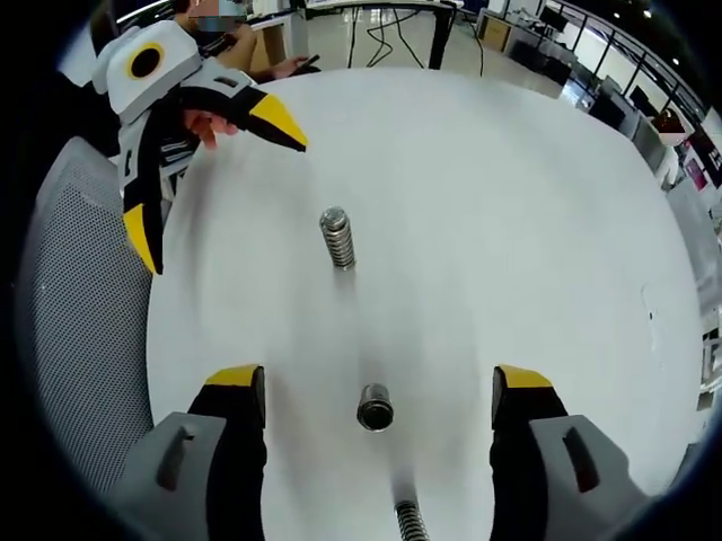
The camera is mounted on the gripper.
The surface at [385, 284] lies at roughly 16.2 cm from the camera.
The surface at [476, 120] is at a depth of 24.7 cm.
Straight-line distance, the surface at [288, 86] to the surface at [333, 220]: 34.3 cm.
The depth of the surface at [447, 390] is 13.4 cm.
